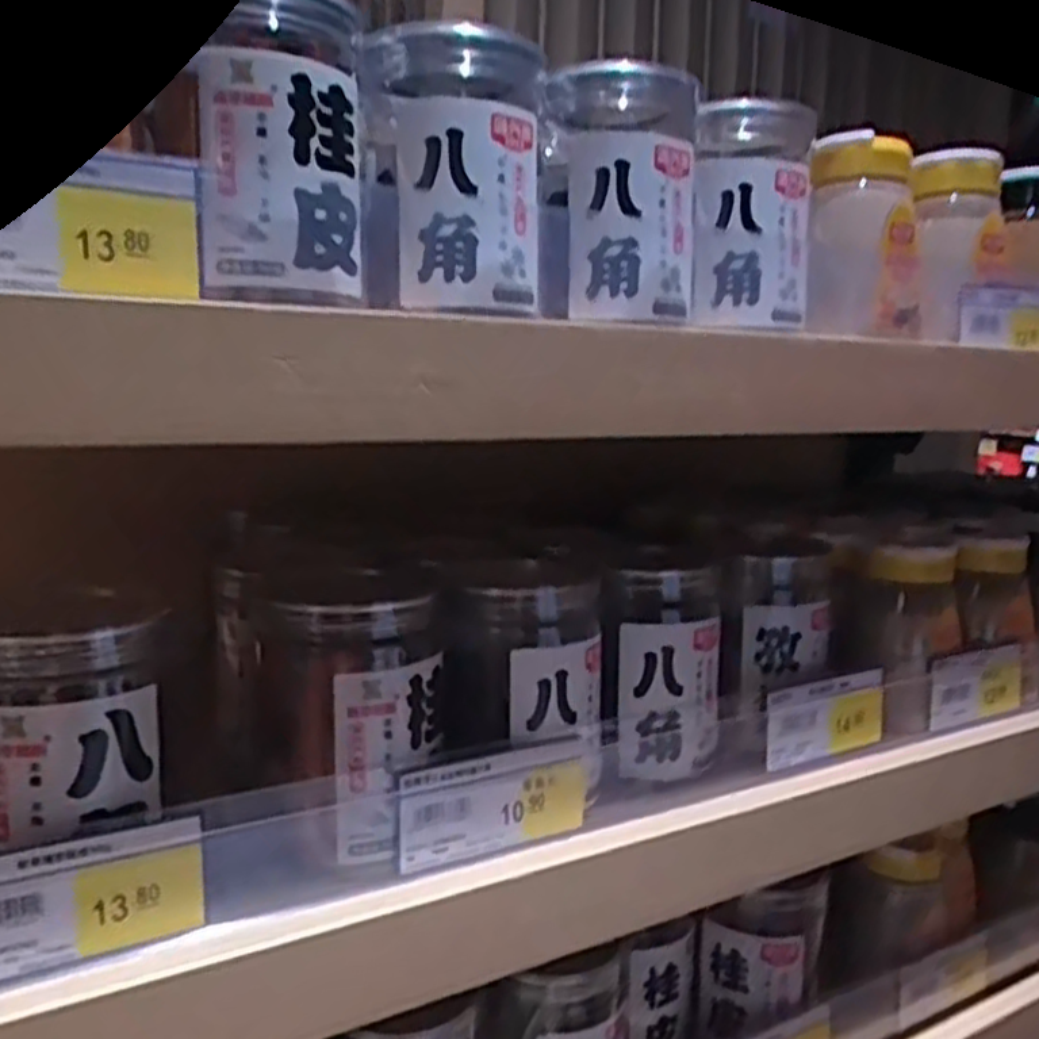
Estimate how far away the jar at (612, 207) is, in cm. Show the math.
Edge pixels: (624, 59), (616, 322)
True size: about 10.4 cm
Apparent size = sqrt((624 - 616)^2 + (322 - 59)^2) = 263 px
Focal length: about 920 px
Distance = focal length * true size / apparent size = 920 * 10.4 / 263 = 36.4 cm
